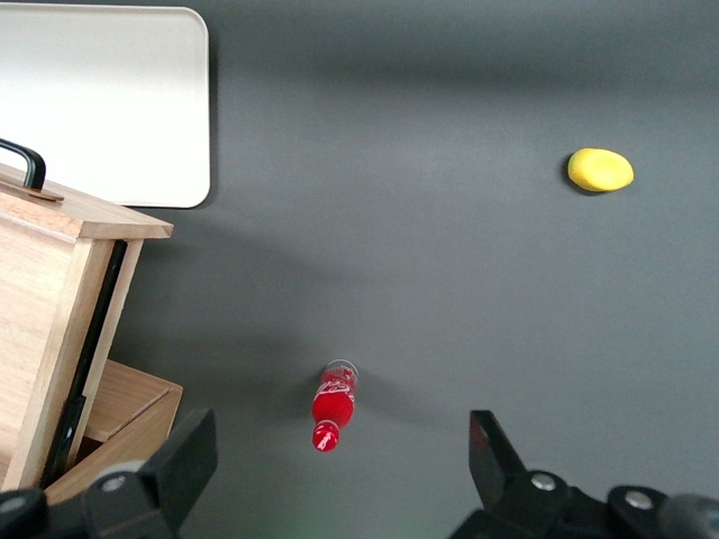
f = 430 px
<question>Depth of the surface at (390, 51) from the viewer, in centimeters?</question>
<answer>about 59.3 centimeters</answer>
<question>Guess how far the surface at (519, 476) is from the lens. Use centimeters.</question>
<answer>about 10.0 centimeters</answer>
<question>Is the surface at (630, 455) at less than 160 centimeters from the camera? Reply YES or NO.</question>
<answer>YES</answer>
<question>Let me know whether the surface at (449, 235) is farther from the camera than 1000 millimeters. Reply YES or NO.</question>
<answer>NO</answer>
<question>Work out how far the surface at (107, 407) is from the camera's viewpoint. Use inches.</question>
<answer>about 21.2 inches</answer>
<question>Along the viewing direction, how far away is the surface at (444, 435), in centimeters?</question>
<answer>about 65.8 centimeters</answer>
